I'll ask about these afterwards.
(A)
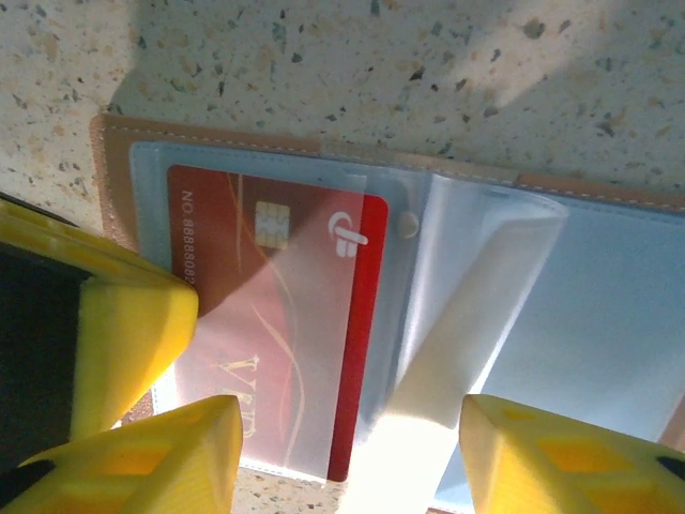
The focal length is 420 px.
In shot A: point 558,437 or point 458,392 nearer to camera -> Point 558,437, it seems.
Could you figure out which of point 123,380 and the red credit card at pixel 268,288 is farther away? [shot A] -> The red credit card at pixel 268,288 is deeper.
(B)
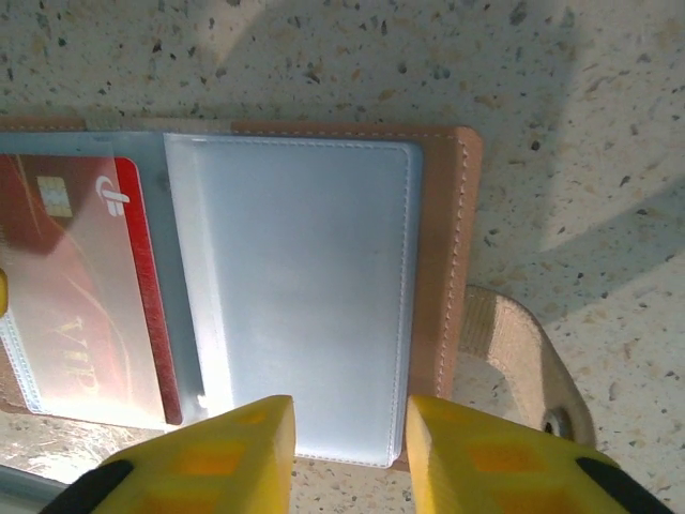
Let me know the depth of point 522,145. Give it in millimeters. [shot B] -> Somewhere near 96 mm.
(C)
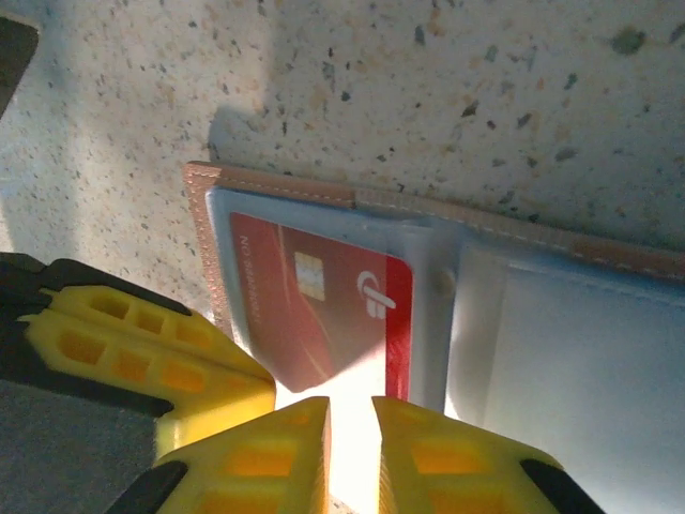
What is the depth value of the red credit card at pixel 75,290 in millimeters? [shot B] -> It's about 120 mm away.
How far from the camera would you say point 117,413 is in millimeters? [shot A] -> Maybe 83 mm.
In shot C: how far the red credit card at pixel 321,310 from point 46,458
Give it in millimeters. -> Estimated: 63 mm.
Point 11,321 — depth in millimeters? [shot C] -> Close to 88 mm.
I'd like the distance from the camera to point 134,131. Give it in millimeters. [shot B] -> Depth: 101 mm.
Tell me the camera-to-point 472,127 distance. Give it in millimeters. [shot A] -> Depth: 89 mm.
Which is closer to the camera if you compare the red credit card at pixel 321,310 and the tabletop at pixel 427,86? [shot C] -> I'd say the tabletop.
